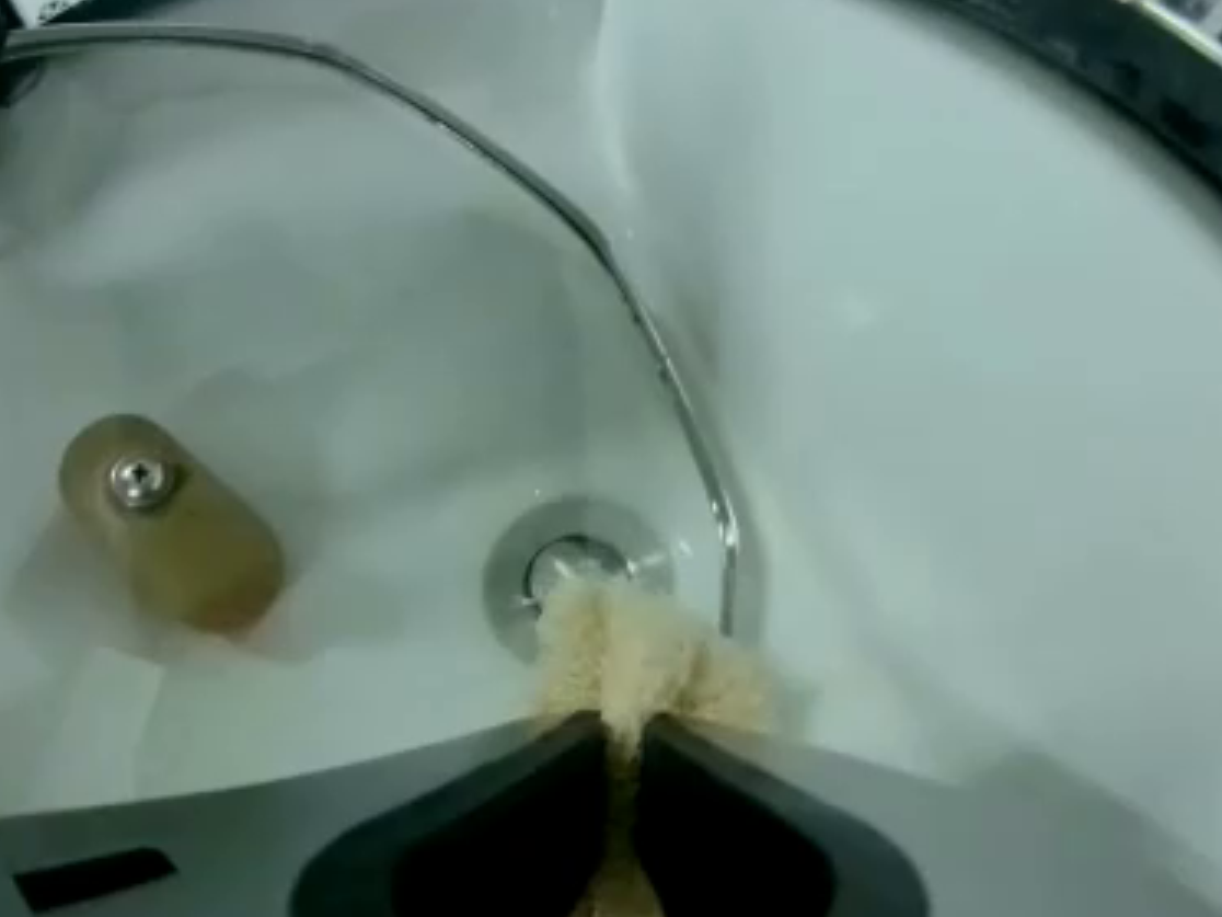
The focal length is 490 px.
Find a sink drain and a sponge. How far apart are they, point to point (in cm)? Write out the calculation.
Sink drain: at (566, 540), depth ≈ 15.6 cm
Sponge: at (625, 655), depth ≈ 10.6 cm
Gap in the image plane ≈ 2.7 cm
Depth gap = 15.6 − 10.6 = 5.0 cm
Straight-line distance = √(gap in the image plane² + depth gap²) = √(2.7² + 5.0²) = 5.7 cm
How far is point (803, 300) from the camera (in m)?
0.127
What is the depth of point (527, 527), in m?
0.157
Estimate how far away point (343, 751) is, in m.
0.127
